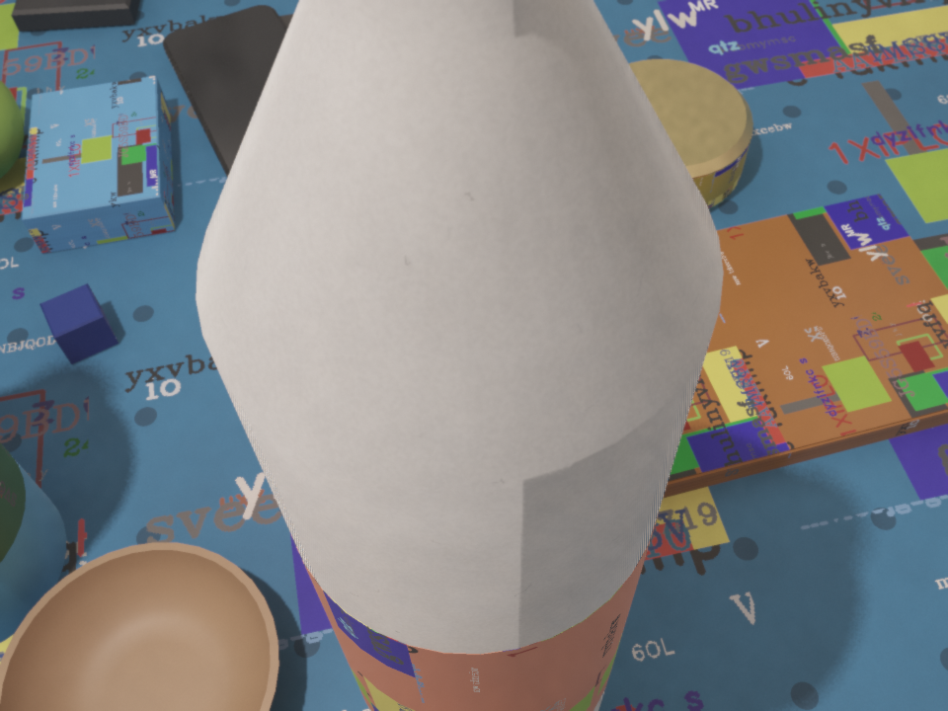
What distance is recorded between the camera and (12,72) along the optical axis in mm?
553

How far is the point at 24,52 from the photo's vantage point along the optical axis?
563 millimetres

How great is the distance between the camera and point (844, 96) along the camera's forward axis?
20.56 inches

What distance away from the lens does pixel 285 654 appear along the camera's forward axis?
358mm

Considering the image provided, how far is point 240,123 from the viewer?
0.51m

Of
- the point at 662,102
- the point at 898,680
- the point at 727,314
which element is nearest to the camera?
the point at 898,680

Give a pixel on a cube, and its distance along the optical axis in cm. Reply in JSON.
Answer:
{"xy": [78, 324], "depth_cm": 42.0}

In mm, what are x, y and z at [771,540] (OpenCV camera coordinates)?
(117, 73, 378)

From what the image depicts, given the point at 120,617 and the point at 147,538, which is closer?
the point at 120,617

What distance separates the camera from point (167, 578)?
362 millimetres

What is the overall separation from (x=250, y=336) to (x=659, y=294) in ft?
0.20

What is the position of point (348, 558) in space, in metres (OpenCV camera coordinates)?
(-0.023, 0.036, 0.173)

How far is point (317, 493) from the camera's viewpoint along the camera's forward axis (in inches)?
6.06

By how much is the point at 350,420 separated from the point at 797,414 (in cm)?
30.1

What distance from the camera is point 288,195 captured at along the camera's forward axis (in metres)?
0.13

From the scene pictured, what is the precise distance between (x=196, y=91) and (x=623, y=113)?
1.473ft

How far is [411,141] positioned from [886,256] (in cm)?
38.2

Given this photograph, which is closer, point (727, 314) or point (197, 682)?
point (197, 682)
